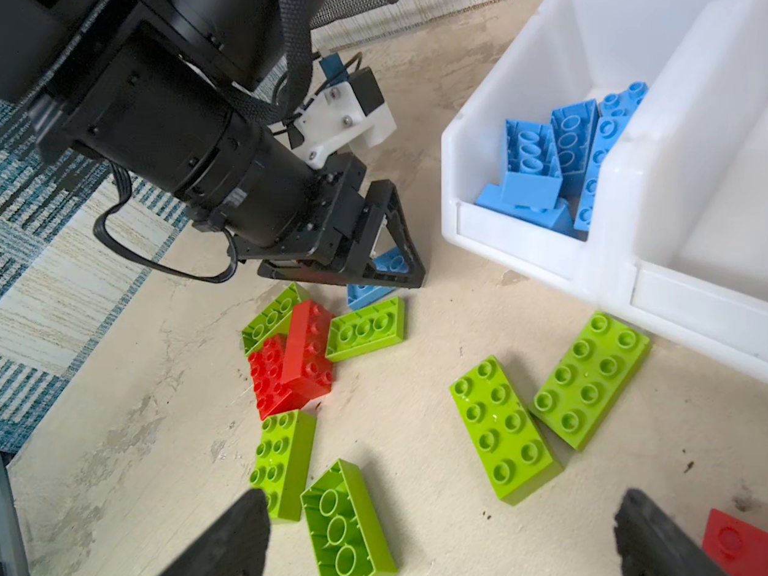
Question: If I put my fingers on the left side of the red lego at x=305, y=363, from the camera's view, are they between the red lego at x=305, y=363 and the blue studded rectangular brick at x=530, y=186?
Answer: no

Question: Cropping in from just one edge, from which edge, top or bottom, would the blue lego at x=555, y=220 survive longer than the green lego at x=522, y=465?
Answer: bottom

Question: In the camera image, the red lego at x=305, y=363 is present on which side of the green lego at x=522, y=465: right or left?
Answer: left

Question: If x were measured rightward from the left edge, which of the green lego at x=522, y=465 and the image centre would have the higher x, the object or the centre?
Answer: the object

